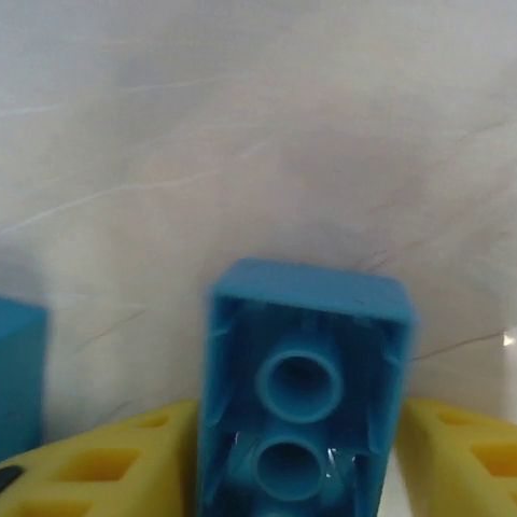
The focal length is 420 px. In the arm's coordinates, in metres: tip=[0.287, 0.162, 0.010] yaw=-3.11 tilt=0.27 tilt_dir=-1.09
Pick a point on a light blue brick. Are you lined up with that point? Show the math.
Light blue brick: at (303, 377)
Going straight down, the gripper lands at: (302, 419)
Gap right in the picture: about 0.002 m
Gap up in the picture: about 0.017 m
Picture right, in the arm's axes = (cos(yaw), sin(yaw)) = (cos(-3.11), sin(-3.11)) = (-1.000, -0.032)
Picture up, in the arm's axes = (-sin(yaw), cos(yaw)) = (0.032, -1.000)
Move = gap right * picture right + gap up * picture up = 0.002 * (-1.000, -0.032) + 0.017 * (0.032, -1.000) = (-0.001, -0.017) m
Goal = tip + move = (0.287, 0.162) + (-0.001, -0.017) = (0.286, 0.145) m
Length of the move = sqrt((-0.001)^2 + (-0.017)^2) = 0.017 m
Lined up (within 0.02 m)? 0.017 < 0.02, so yes
